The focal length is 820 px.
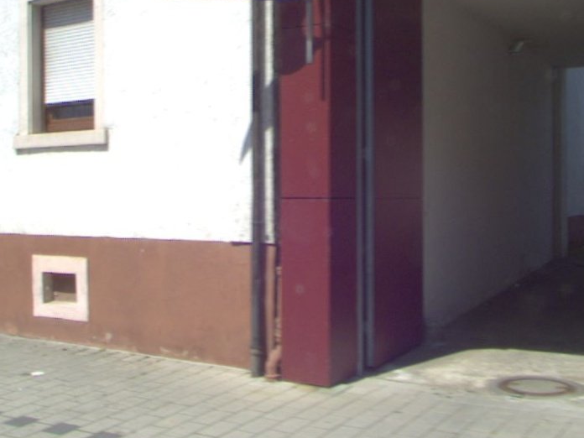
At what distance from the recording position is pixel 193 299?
699cm

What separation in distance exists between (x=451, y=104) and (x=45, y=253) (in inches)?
178

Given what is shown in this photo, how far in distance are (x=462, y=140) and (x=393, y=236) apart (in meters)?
2.82

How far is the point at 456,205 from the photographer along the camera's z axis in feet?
30.4

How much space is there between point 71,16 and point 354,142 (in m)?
3.34

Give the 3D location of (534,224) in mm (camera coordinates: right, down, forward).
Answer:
(3682, 74, 12838)

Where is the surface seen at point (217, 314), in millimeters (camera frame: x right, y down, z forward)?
(-621, 760, 6849)

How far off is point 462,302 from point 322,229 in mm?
3795

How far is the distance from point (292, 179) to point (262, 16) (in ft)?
4.17

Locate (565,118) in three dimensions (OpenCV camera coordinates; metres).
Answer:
(4.63, -1.65, 14.30)

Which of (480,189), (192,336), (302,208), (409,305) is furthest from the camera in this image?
(480,189)

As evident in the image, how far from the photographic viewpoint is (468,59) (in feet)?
31.6

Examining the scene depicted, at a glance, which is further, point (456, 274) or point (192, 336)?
point (456, 274)

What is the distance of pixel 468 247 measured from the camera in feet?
31.8

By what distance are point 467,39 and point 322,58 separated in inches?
156

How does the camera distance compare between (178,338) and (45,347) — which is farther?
(45,347)

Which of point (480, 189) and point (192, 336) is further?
point (480, 189)

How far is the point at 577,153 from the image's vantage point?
15.8 meters

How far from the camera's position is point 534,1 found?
917cm

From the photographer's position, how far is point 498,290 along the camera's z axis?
1098 cm

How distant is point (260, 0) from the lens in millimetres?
6075

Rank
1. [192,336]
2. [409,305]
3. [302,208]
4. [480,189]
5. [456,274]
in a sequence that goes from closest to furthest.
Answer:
1. [302,208]
2. [192,336]
3. [409,305]
4. [456,274]
5. [480,189]

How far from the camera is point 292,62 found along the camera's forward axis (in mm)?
6269
